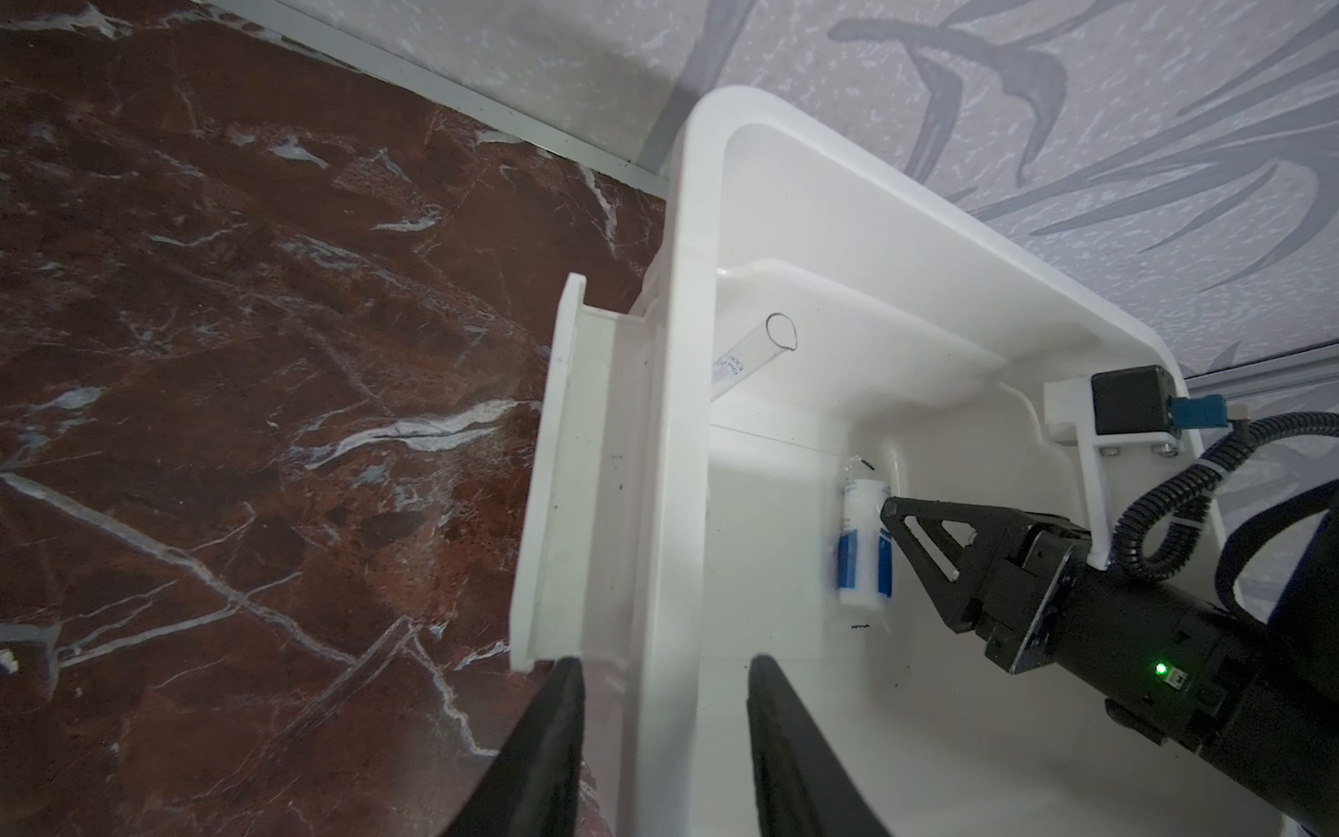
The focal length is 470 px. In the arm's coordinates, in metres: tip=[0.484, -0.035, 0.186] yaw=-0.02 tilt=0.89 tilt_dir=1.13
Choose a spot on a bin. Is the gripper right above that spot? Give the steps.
Bin: at (667, 582)
Where the gripper would land: (657, 685)
Gap right in the image ≈ 0.002 m
Gap up in the image ≈ 0.019 m
Image right, in the arm's axes = (cos(yaw), sin(yaw)) = (cos(-0.02), sin(-0.02)) = (1.000, -0.020)
Image up, in the arm's axes = (-sin(yaw), cos(yaw)) = (0.020, 1.000)
Move = gap right · image right + gap up · image up = 0.002 · (1.000, -0.020) + 0.019 · (0.020, 1.000) = (0.002, 0.019) m
New position = tip + move = (0.484, -0.035) + (0.002, 0.019) = (0.486, -0.016) m
Distance to move = √(0.002² + 0.019²) = 0.019 m
Lined up (within 0.02 m)? 0.019 < 0.02, so yes
